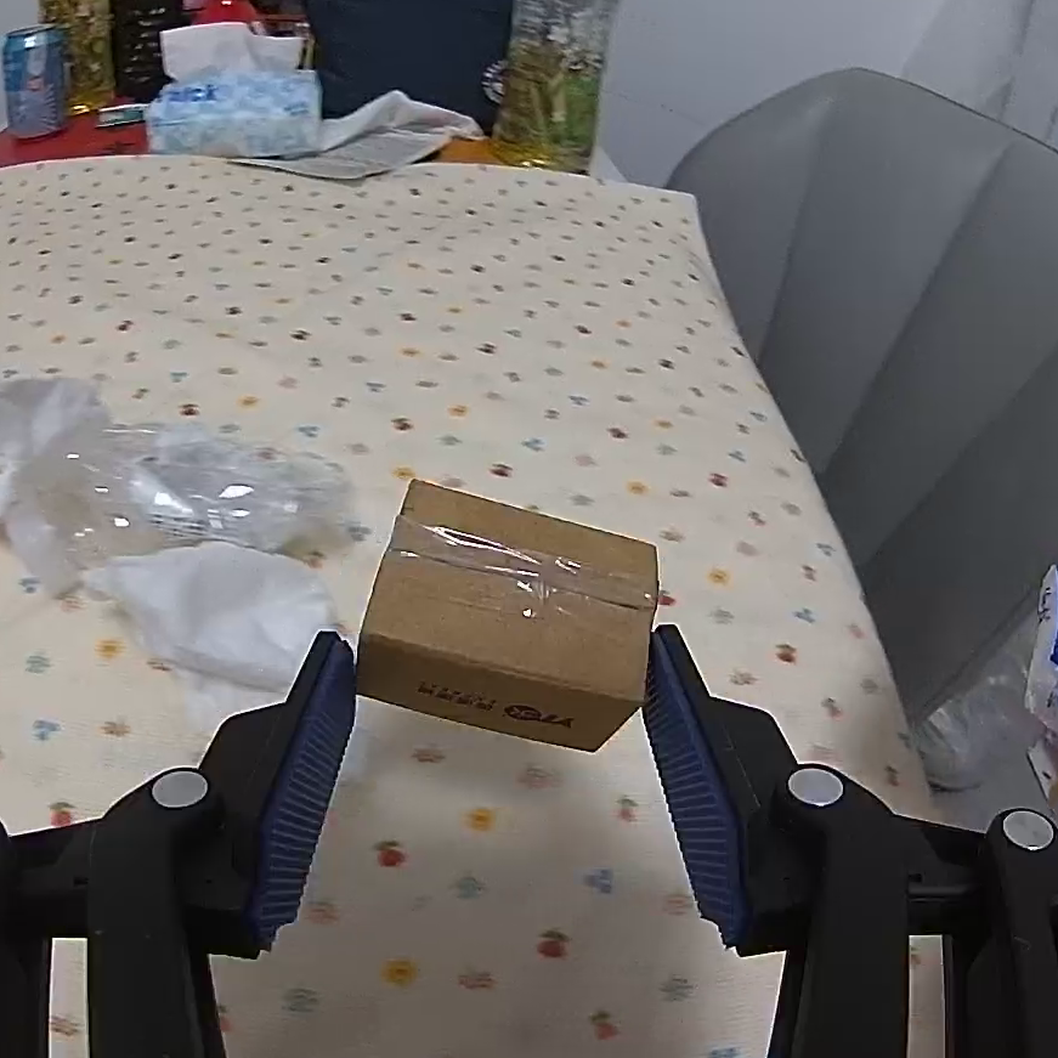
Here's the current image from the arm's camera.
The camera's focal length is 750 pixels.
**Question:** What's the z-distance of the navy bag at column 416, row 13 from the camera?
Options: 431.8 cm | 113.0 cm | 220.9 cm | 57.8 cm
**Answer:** 57.8 cm

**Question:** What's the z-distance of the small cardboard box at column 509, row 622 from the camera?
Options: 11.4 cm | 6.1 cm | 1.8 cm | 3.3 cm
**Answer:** 11.4 cm

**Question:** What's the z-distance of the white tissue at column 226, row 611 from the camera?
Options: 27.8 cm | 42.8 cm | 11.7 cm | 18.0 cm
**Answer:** 18.0 cm

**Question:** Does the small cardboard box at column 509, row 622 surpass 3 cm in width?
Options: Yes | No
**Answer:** Yes

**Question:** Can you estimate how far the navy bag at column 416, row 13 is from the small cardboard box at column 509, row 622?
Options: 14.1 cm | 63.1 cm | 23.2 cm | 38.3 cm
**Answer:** 63.1 cm

